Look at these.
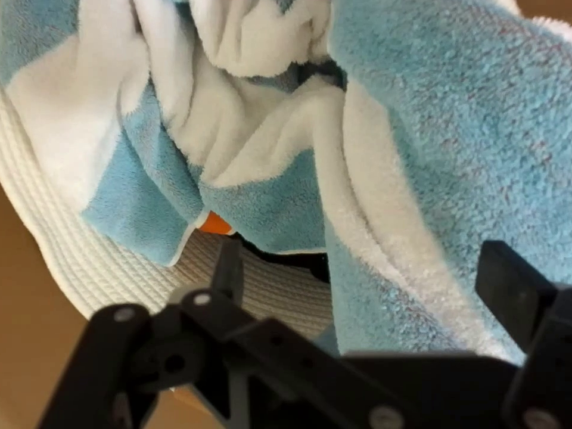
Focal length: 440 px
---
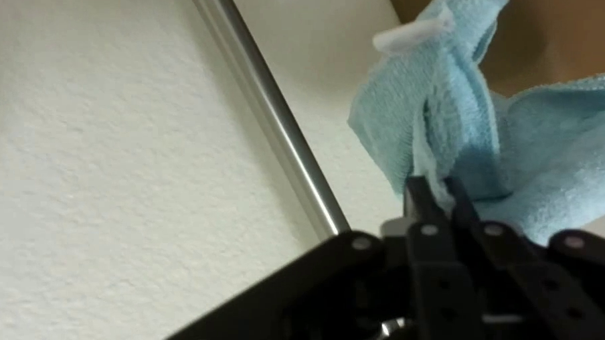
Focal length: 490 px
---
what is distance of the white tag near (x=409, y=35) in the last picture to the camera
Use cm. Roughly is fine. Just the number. 16
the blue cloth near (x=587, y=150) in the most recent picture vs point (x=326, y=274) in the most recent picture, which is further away blue cloth near (x=587, y=150) in the most recent picture
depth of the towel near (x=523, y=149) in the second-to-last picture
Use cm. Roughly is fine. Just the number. 15
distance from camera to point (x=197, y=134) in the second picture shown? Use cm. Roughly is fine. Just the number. 32
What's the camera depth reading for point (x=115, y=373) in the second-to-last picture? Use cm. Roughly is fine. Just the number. 9
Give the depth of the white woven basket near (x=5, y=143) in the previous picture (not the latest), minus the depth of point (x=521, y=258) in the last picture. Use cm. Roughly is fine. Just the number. 24
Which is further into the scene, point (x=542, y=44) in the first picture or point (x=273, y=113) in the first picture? point (x=273, y=113) in the first picture
